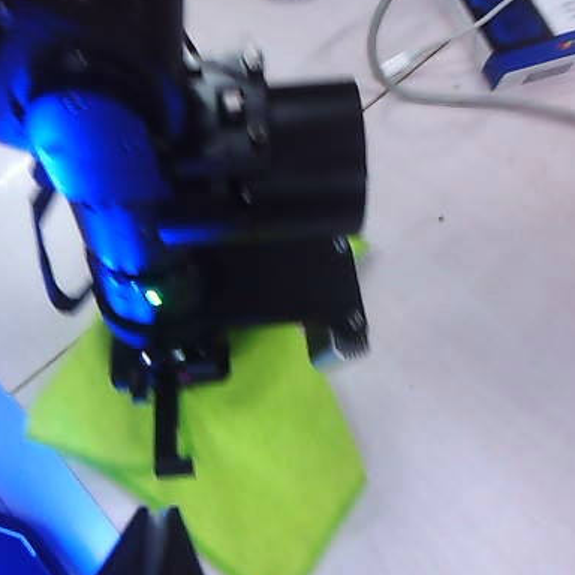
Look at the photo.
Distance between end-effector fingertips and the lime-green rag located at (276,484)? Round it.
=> Approximately 0.30m.
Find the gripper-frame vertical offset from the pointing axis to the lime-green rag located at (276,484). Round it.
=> Down 0.22m.
